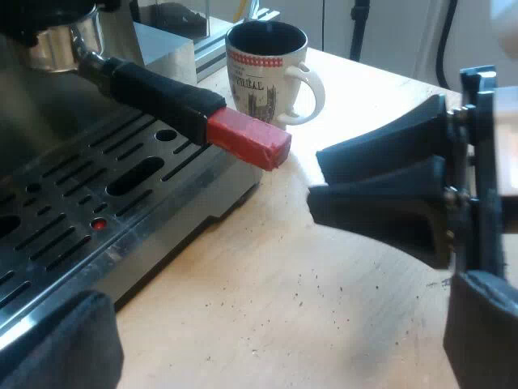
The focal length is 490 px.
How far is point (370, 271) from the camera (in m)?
0.396
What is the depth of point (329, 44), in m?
1.145
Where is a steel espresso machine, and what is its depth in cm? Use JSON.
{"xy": [107, 190], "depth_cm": 38.1}
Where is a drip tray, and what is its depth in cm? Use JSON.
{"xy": [94, 212], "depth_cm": 36.2}
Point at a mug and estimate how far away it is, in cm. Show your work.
Location: (267, 68)
Edge pixels: (259, 21), (286, 124)
Apparent size = √((286 − 259)² + (124 − 21)²) = 106 px
True size ≈ 10.9 cm
Distance = focal length × true size ÷ apparent size = 490 × 10.9 ÷ 106 = 50.4 cm
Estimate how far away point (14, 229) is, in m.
0.346
